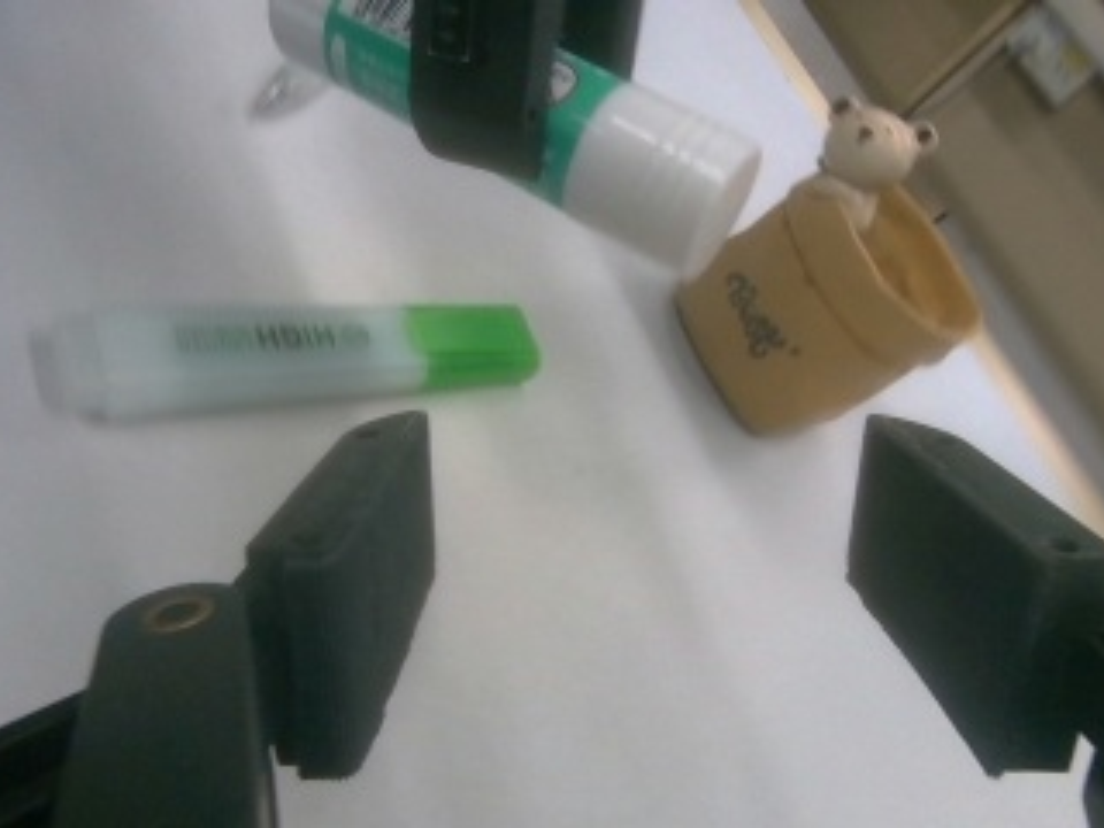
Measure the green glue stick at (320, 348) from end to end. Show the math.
True span ≈ 12.2 cm
Edges: (37, 372), (529, 331)
Span in the image = √((529 − 37)² + (372 − 331)²) = 494 px
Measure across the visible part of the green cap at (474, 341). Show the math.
True span ≈ 2.3 cm
Edges: (474, 308), (474, 384)
Span in the image = 384 − 308 = 76 px
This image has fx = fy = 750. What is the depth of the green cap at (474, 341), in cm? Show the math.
Depth = focal length × true span ÷ span in the image = 750 × 2.3 ÷ 76 = 22.7 cm
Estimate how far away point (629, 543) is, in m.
0.224
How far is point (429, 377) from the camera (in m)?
0.203
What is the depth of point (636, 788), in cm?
18.6
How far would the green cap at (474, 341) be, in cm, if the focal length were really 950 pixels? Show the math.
Depth = focal length × true span ÷ span in the image = 950 × 2.3 ÷ 76 = 28.8 cm
